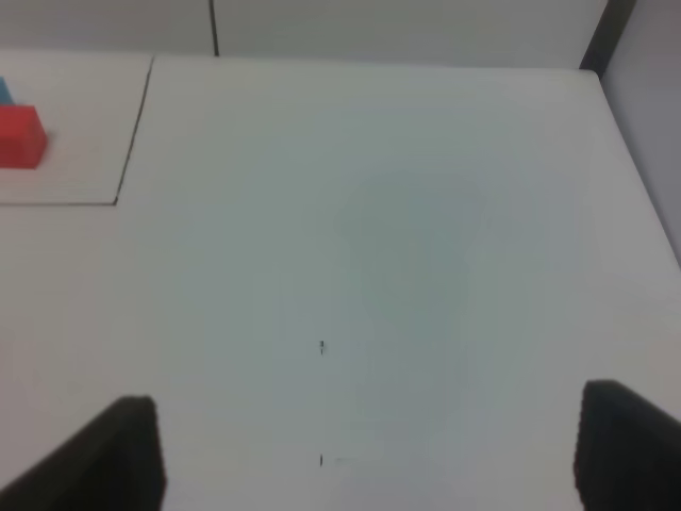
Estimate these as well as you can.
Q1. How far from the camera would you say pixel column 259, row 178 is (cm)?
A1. 58.6 centimetres

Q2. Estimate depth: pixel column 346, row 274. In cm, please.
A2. 52.3 centimetres

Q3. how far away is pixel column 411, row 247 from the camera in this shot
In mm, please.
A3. 546 millimetres

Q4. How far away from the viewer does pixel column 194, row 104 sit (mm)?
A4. 645 millimetres

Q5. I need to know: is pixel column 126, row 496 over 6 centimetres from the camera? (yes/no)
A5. Yes

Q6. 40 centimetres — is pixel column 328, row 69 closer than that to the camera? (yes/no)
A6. No

